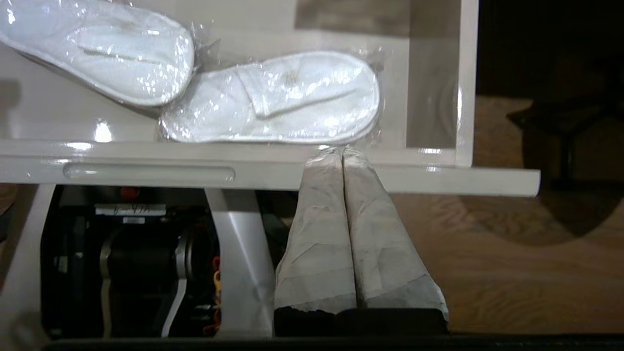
> How far back from the lens is the point at (46, 86)?
(1) 22.8 cm (2) 40.4 cm (3) 71.7 cm
2
> The point at (150, 29) to the point at (185, 94), how far?
(1) 14.9 cm (2) 8.4 cm
2
> Is the point at (185, 94) less than 90 cm from the camera?
(1) Yes (2) No
1
> the point at (546, 107) vs the point at (71, 254), which is further away
(1) the point at (546, 107) (2) the point at (71, 254)
1
> What's the depth to the point at (243, 291)?
(1) 55.0 cm (2) 119.8 cm
1
